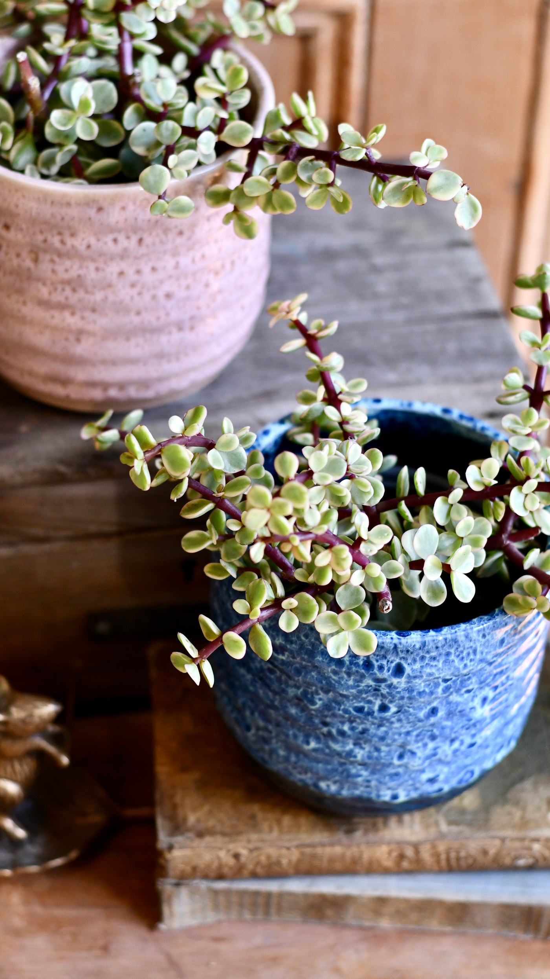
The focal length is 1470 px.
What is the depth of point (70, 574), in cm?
71.4
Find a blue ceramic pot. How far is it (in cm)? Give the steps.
Location: (389, 690)
Edge pixels: (341, 811), (468, 417)
Apparent span = √((468 - 341)² + (811 - 417)²) = 414 px
Physical span ≈ 16.0 cm
Distance from the camera = focal length · physical span / apparent span = 1470 · 16.0 / 414 = 56.8 cm
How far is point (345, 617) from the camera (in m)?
0.513
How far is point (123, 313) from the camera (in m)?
0.610
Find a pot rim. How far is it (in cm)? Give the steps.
Location: (439, 413)
Edge pixels: (373, 397), (479, 627)
Apparent span = √((479 - 373)² + (627 - 397)²) = 253 px
Physical span ≈ 10.4 cm
Distance from the camera = focal length · physical span / apparent span = 1470 · 10.4 / 253 = 60.4 cm
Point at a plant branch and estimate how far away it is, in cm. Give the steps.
Location: (250, 623)
Edge pixels: (195, 660), (317, 585)
Apparent span = √((317 - 195)² + (660 - 585)²) = 143 px
Physical span ≈ 5.0 cm
Distance from the camera = focal length · physical span / apparent span = 1470 · 5.0 / 143 = 51.4 cm
